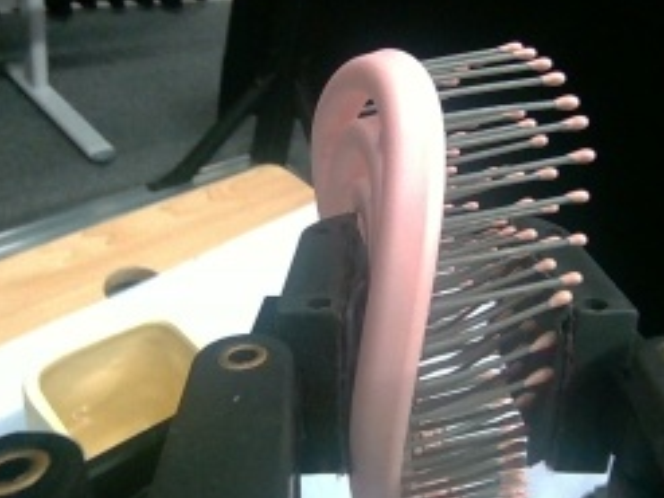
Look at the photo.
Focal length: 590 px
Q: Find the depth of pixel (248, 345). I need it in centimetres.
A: 7.5 centimetres.
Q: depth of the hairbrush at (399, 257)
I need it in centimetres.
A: 7.0 centimetres.
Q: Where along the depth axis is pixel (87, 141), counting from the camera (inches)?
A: 62.1 inches.
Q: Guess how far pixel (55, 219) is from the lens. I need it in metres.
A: 1.375 metres.
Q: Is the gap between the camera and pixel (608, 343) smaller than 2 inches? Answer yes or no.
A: No.
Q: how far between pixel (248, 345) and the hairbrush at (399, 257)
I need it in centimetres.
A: 2.3 centimetres.
